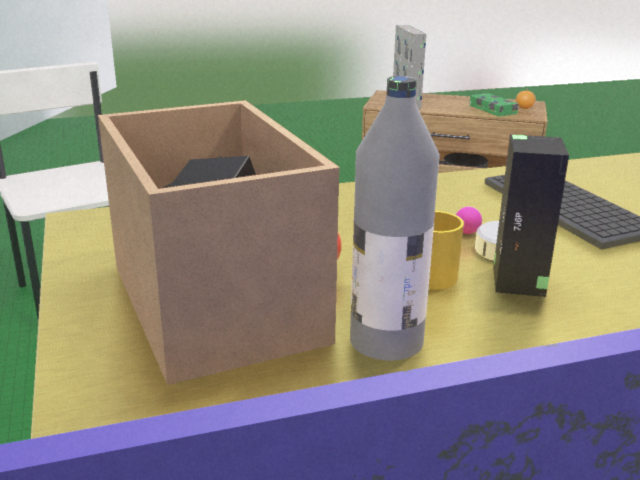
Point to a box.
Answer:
(529, 214)

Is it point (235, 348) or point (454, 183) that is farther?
point (454, 183)

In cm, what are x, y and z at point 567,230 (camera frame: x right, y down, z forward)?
(39.5, -1.5, 116.1)

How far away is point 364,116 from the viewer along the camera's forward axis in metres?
2.80

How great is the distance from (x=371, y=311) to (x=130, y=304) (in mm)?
327

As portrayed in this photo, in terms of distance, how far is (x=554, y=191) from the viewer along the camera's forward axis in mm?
904

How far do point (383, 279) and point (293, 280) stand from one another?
0.10 m

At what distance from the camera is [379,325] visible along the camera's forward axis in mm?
812

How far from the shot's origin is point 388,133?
73.5 cm

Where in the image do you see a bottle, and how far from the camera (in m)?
(393, 228), 0.760 m

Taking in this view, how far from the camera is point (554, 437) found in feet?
1.45

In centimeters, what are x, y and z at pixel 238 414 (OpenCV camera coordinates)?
(-4.2, 8.9, 37.3)

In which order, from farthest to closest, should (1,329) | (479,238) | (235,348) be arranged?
(1,329) > (479,238) > (235,348)

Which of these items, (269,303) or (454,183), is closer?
(269,303)

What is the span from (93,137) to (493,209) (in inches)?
155.58

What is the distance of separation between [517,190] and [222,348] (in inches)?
16.29

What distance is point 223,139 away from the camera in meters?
1.01

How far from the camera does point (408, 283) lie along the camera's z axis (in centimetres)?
79.0

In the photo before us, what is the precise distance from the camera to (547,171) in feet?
2.94
